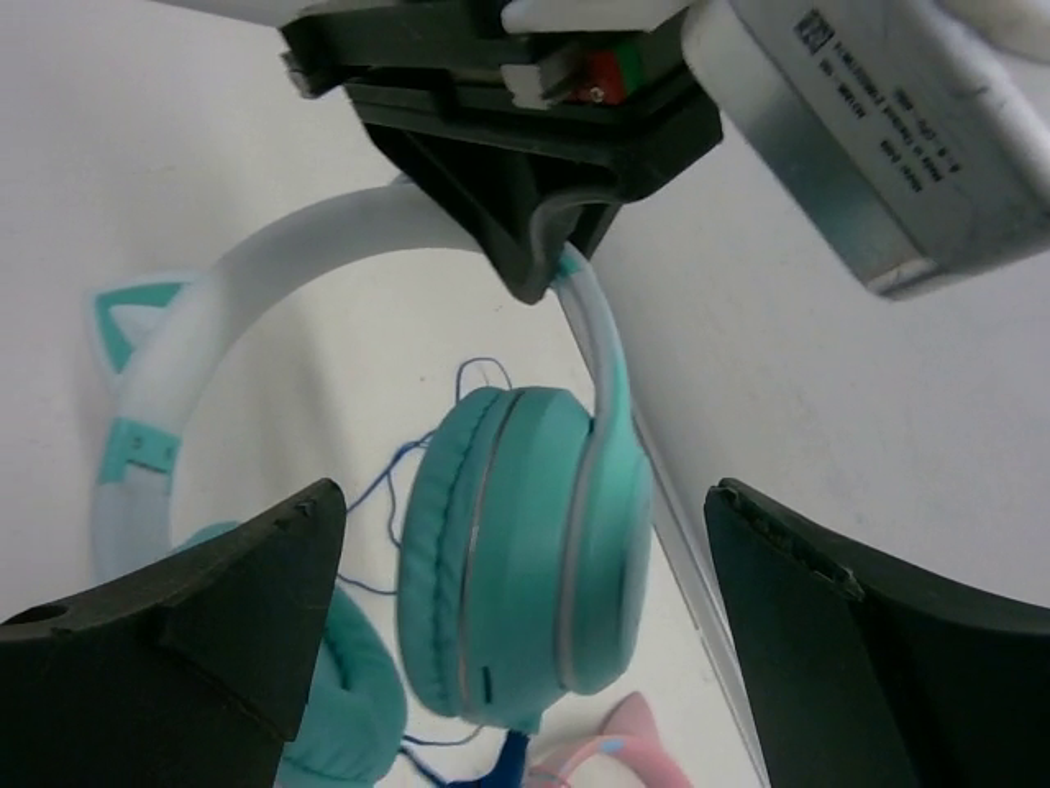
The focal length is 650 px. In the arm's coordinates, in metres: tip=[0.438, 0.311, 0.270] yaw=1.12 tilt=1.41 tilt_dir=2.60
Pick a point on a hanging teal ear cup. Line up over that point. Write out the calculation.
Hanging teal ear cup: pixel (525, 558)
Spot straight below the gripper: (524, 499)
Gap right in the image ≈ -0.002 m
Gap up in the image ≈ -0.016 m
Image right, in the arm's axes = (cos(yaw), sin(yaw)) = (cos(1.12), sin(1.12)) = (0.436, 0.900)
Image up, in the arm's axes = (-sin(yaw), cos(yaw)) = (-0.900, 0.436)
Move = gap right * image right + gap up * image up = -0.002 * (0.436, 0.900) + (-0.016) * (-0.900, 0.436) = (0.014, -0.009) m
Target = tip + move = (0.438, 0.311) + (0.014, -0.009) = (0.452, 0.302) m
Length of the move = sqrt(0.014^2 + (-0.009)^2) = 0.017 m
Lined up before the move (within 0.02 m)? 0.017 < 0.02, so yes
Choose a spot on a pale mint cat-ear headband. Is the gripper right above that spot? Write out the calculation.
Pale mint cat-ear headband: pixel (246, 312)
Spot straight below the gripper: (524, 499)
Gap right in the image ≈ -0.065 m
Gap up in the image ≈ 0.083 m
Image right, in the arm's axes = (cos(yaw), sin(yaw)) = (cos(1.12), sin(1.12)) = (0.436, 0.900)
Image up, in the arm's axes = (-sin(yaw), cos(yaw)) = (-0.900, 0.436)
Move = gap right * image right + gap up * image up = -0.065 * (0.436, 0.900) + 0.083 * (-0.900, 0.436) = (-0.103, -0.022) m
Target = tip + move = (0.438, 0.311) + (-0.103, -0.022) = (0.335, 0.289) m
Length of the move = sqrt((-0.103)^2 + (-0.022)^2) = 0.105 m
Lined up (within 0.02 m)? 0.105 >= 0.02, so no
